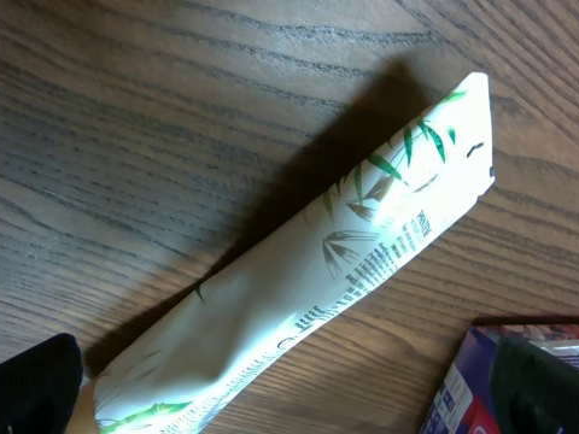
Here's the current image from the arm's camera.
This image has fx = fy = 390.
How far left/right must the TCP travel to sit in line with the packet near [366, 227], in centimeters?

2.9 cm to the right

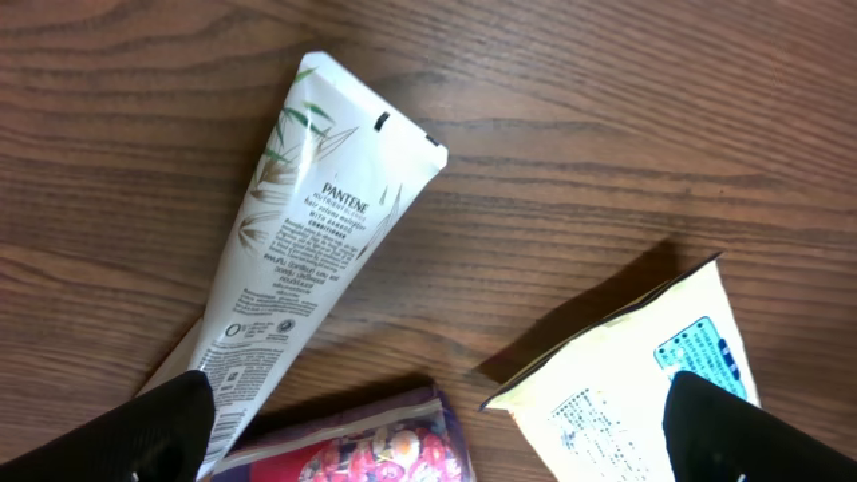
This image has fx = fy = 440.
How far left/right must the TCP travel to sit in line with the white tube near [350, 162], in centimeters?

3.1 cm to the left

